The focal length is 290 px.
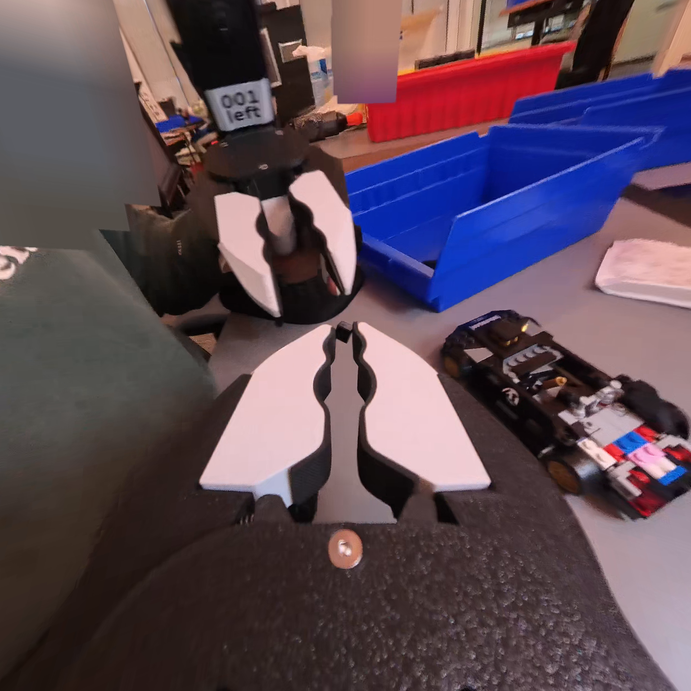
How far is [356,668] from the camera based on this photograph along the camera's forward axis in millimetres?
38

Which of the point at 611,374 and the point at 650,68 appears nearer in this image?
the point at 611,374

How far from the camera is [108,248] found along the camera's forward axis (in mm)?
235

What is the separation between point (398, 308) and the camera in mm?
319

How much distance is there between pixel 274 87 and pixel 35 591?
10.175 ft

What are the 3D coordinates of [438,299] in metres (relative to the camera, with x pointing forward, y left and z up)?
(0.288, -0.092, 0.046)

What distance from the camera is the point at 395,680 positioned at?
0.037 meters

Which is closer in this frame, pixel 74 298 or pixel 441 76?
pixel 74 298

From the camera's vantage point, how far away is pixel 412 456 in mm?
69

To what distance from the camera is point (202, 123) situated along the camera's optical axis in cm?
385.6

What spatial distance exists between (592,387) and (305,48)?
1717mm

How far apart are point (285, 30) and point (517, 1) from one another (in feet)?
10.903

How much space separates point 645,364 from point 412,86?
2.237 feet

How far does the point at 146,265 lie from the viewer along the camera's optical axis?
0.332 m

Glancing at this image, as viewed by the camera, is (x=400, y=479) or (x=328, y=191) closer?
(x=400, y=479)

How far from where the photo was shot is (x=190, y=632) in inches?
1.61

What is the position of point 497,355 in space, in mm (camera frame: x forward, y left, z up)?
(213, -112, -7)

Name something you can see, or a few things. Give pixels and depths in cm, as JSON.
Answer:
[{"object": "red bin", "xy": [467, 101], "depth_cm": 62.6}, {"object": "blue bin", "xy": [486, 209], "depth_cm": 23.4}, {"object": "white bag", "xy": [646, 272], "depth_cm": 28.9}]
